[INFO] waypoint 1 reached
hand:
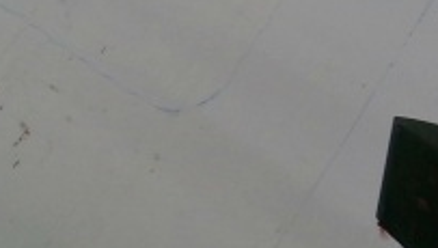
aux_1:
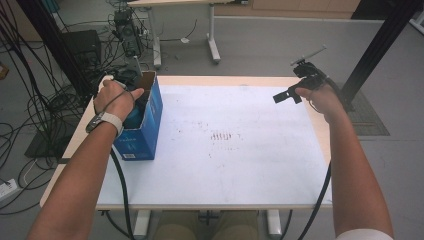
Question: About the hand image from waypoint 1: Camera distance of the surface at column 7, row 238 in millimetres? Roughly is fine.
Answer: about 285 mm

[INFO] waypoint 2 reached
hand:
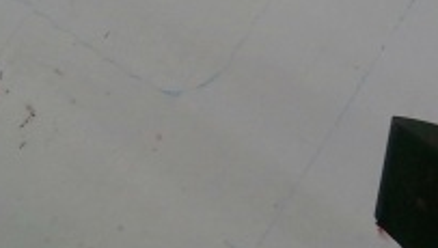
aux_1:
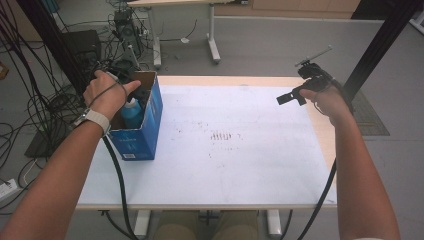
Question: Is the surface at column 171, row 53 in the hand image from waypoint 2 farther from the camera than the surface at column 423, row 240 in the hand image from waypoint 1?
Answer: yes

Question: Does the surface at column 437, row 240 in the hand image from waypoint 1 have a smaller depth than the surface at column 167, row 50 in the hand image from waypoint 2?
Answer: yes

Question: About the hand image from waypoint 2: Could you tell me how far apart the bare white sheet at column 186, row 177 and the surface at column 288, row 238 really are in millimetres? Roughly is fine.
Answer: about 72 mm

